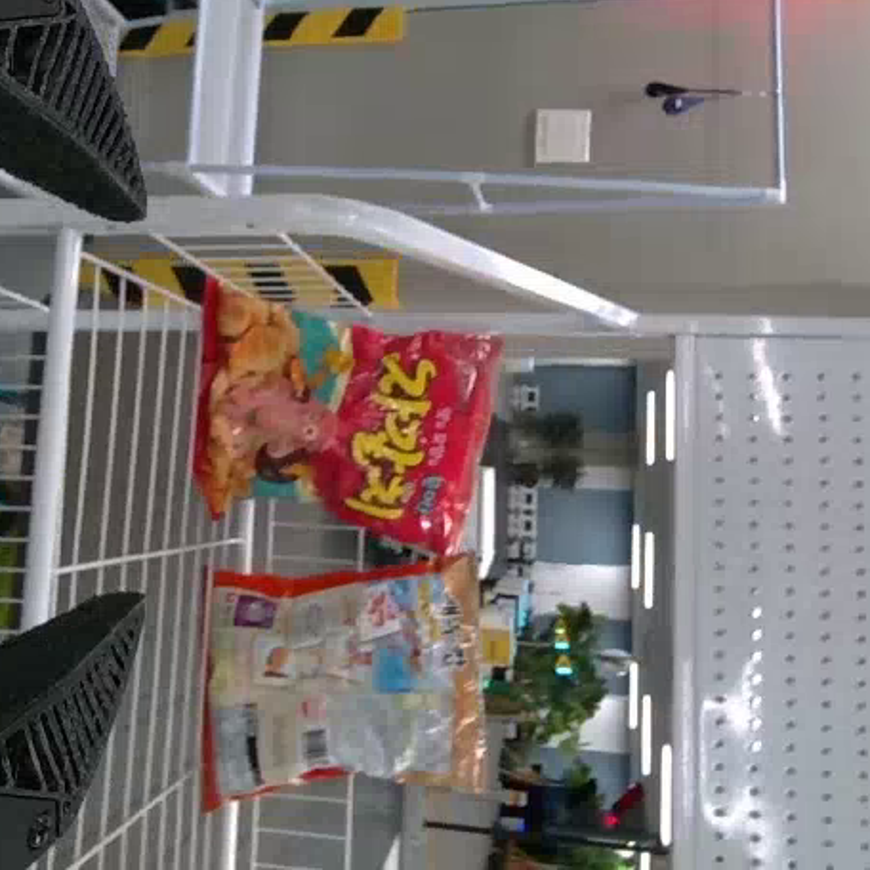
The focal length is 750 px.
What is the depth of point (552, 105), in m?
1.659
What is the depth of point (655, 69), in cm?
163.3
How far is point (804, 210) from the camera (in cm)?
154.6
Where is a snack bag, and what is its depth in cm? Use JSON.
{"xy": [344, 670], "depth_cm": 53.4}
